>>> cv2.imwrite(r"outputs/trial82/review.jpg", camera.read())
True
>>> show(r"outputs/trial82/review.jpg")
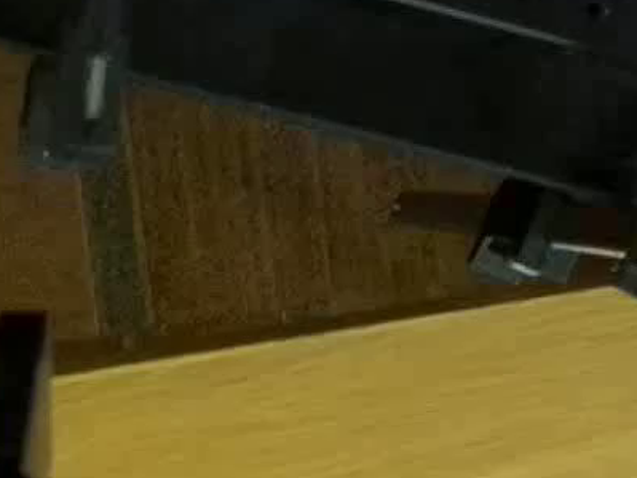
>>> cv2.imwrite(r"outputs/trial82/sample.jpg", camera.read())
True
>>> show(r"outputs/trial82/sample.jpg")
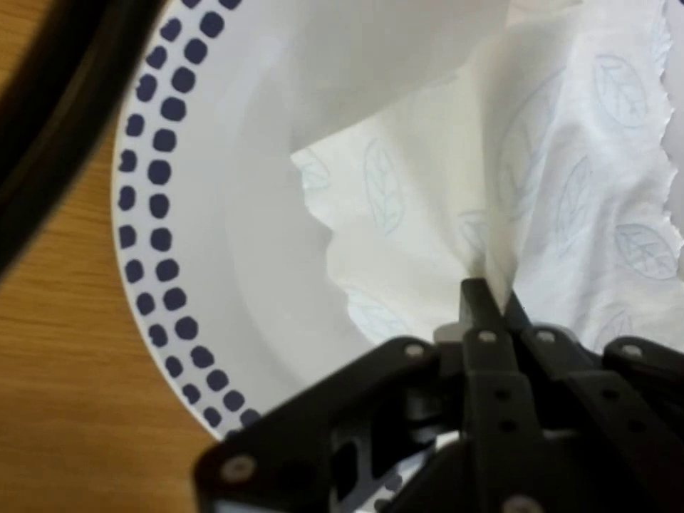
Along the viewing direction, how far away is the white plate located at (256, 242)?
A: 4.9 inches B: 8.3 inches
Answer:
B
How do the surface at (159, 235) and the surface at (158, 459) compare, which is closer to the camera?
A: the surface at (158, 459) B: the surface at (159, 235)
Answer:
B
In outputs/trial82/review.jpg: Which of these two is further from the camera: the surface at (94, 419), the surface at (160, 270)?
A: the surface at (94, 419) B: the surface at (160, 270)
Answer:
B
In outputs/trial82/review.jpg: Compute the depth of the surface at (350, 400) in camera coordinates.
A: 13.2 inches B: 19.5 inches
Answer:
B
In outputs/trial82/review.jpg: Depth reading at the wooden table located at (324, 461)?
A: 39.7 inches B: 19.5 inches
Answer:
B
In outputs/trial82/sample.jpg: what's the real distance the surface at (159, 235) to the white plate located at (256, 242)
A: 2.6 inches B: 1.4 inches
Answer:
B
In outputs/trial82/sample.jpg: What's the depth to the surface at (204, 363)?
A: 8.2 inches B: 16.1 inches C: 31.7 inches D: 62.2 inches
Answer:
A
